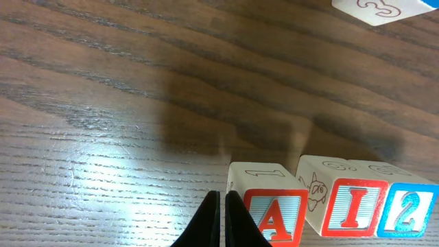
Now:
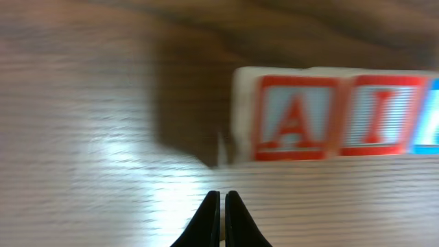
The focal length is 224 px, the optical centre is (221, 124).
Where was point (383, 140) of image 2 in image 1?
[357, 226]
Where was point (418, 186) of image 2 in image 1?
out of view
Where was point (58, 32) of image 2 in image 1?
[108, 112]
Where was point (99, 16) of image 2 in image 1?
[143, 103]
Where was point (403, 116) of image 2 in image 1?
[372, 208]
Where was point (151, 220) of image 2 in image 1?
out of view
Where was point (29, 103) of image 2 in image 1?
[69, 164]
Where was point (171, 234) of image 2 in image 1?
out of view
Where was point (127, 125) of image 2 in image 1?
[149, 188]
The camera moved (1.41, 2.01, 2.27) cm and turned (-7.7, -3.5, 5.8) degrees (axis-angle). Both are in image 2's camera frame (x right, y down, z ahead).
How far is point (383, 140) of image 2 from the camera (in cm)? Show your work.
In image 1: (357, 226)
Lens distortion: small
Without the rotation = (357, 226) rotated by (7.7, 3.5, -5.8) degrees = (378, 180)
Parallax in y = 180 - 140 = 40 px
Pixels from centre = 180 - 124 = 56 px
Depth = (focal length * move down - pixels from centre * move ahead) / parallax = (224 * 2.01 - 56 * 2.27) / 40 = (450.24 - 127.12) / 40 = 323.12 / 40 = 8.1 cm
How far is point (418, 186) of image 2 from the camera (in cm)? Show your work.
In image 1: out of view, so can't triangulate
Estimated depth ≈ 13.1 cm
